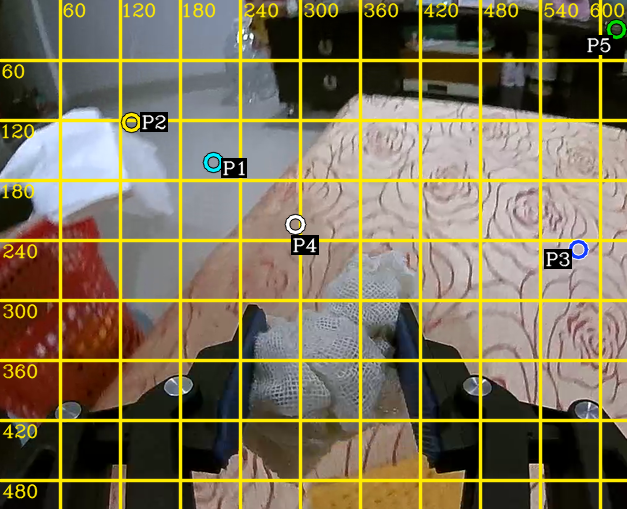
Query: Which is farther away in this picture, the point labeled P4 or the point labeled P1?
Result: The point labeled P1.
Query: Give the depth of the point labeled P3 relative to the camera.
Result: About 26.7 centimeters.
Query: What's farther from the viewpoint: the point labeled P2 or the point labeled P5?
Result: The point labeled P2.
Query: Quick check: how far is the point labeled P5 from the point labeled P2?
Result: About 237.7 centimeters.
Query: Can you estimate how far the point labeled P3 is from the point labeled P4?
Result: About 25.7 centimeters.
